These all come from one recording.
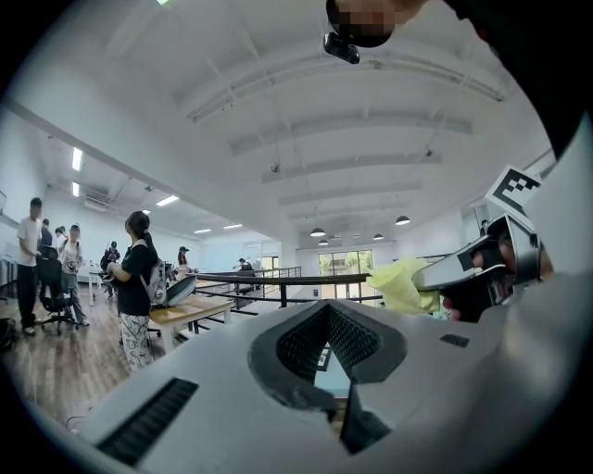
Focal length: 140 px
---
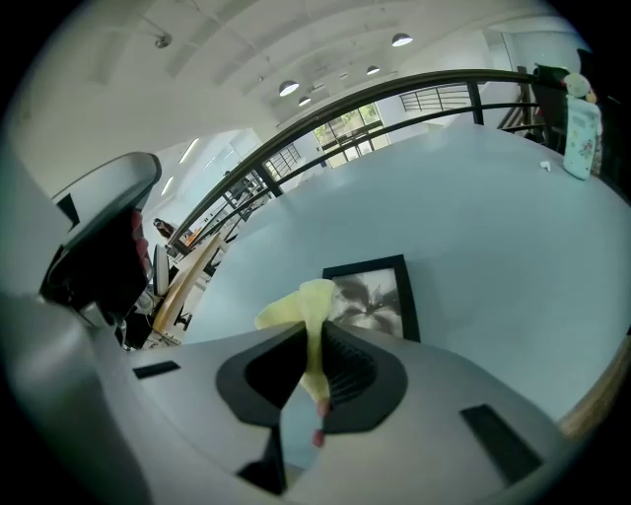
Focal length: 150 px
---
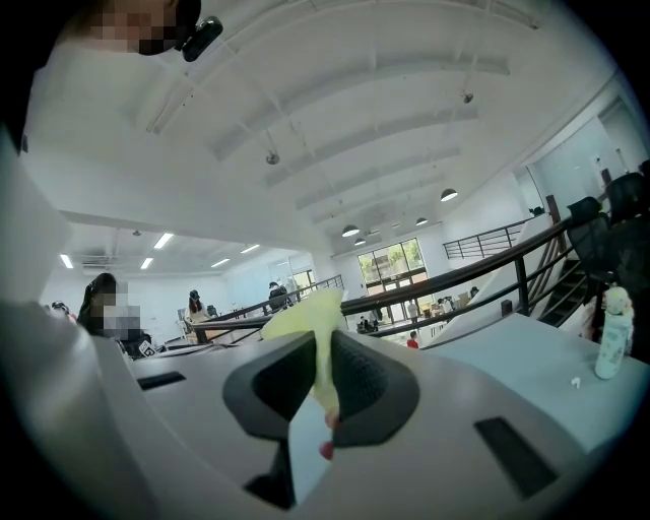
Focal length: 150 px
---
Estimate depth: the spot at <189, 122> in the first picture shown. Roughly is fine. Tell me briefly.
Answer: 1.6 metres or so.
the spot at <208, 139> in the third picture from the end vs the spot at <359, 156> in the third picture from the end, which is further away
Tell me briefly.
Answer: The spot at <359, 156> in the third picture from the end is further.
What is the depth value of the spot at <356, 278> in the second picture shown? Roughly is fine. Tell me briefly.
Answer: Approximately 0.2 metres.
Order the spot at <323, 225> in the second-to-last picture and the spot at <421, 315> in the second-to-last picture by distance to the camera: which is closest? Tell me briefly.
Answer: the spot at <421, 315> in the second-to-last picture
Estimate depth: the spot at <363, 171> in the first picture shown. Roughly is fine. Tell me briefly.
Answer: Roughly 3.9 metres from the viewpoint.
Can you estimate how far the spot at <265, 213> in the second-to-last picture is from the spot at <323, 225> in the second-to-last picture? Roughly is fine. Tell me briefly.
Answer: Straight line: 0.4 metres.
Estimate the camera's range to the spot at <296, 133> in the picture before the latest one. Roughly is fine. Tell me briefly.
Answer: Looks like 0.7 metres.
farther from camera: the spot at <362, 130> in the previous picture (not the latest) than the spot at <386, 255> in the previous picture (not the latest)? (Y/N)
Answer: Y
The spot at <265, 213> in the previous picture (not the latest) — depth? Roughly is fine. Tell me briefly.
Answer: I'd say 0.7 metres.
